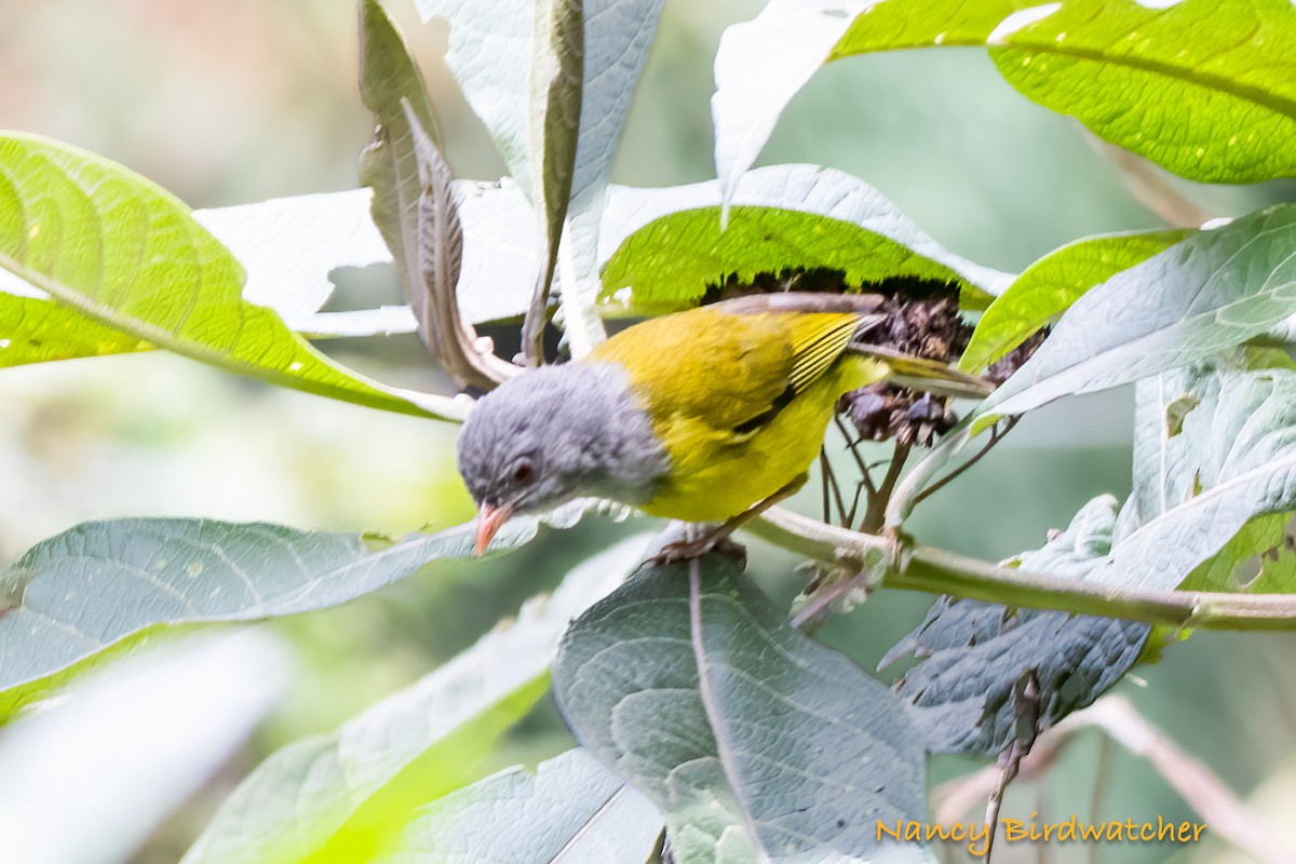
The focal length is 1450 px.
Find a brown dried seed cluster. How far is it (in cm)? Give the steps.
Position in the image: (903, 333)
Opposite edges: (730, 277), (999, 382)
Apparent size = sqrt((999 - 730)^2 + (382 - 277)^2) = 289 px
Physical size ≈ 7.7 cm
Depth = focal length * physical size / apparent size = 1450 * 7.7 / 289 = 38.6 cm
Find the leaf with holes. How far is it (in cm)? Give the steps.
Position in the image: (1016, 650)
Opposite edges: (918, 723), (1115, 521)
Apparent size = sqrt((1115 - 918)^2 + (723 - 521)^2) = 282 px
Physical size ≈ 6.7 cm
Depth = focal length * physical size / apparent size = 1450 * 6.7 / 282 = 34.5 cm
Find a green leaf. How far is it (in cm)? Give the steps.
Position in the image: (770, 239)
Opposite edges: (607, 239), (1011, 278)
Apparent size = sqrt((1011 - 607)^2 + (278 - 239)^2) = 406 px
Physical size ≈ 10.9 cm
Depth = focal length * physical size / apparent size = 1450 * 10.9 / 406 = 38.9 cm
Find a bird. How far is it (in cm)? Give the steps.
Position in the image: (687, 413)
Opposite edges: (461, 474), (983, 381)
Apparent size = sqrt((983 - 461)^2 + (474 - 381)^2) = 530 px
Physical size ≈ 14.4 cm
Depth = focal length * physical size / apparent size = 1450 * 14.4 / 530 = 39.4 cm
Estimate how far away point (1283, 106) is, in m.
0.336
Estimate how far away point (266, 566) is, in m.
0.323
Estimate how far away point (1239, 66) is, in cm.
32.8
